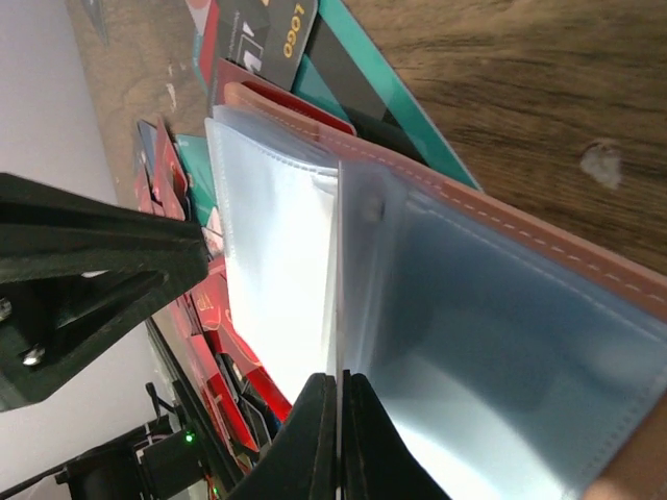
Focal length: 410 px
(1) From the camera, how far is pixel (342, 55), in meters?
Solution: about 0.104 m
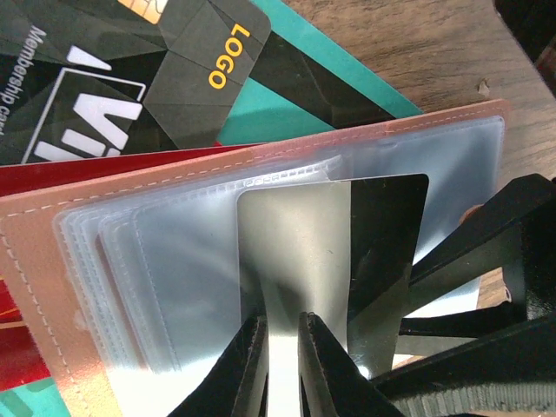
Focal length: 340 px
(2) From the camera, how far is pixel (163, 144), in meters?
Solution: about 0.079 m
